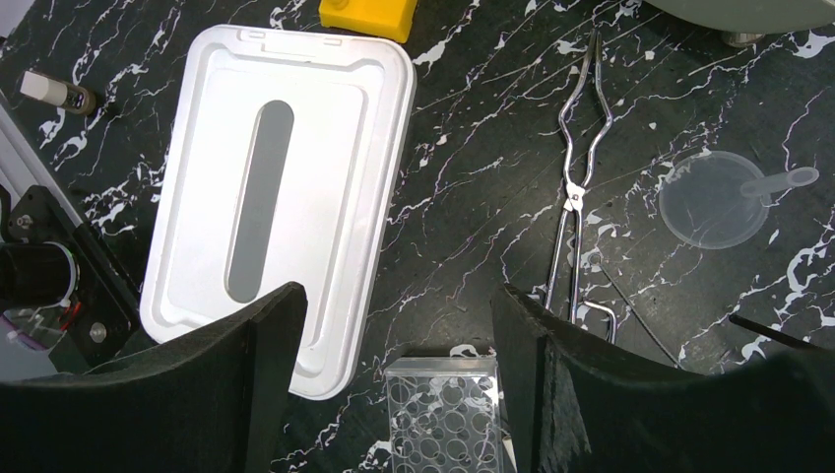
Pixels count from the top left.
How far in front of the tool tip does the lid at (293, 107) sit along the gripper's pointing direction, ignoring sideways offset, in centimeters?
22.5 cm more.
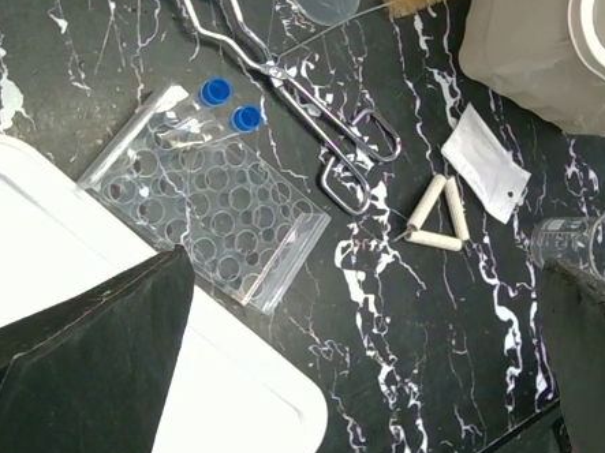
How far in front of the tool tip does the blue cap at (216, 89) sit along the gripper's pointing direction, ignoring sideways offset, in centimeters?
14.7 cm more.
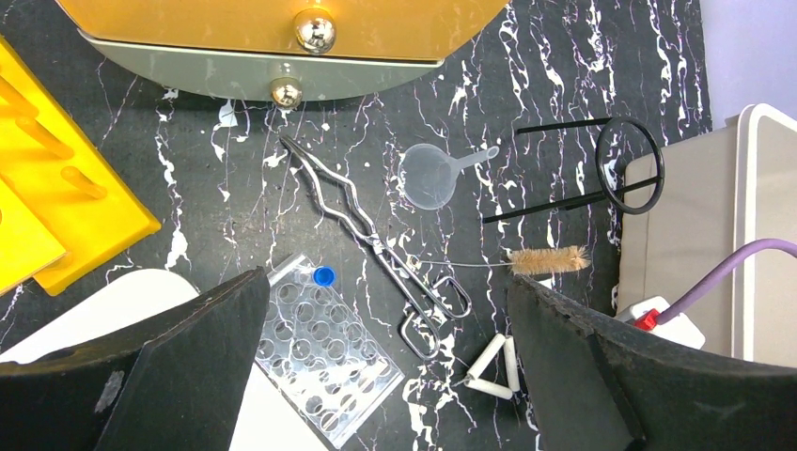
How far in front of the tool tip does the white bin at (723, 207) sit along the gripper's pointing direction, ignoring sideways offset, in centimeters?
17.8 cm more.
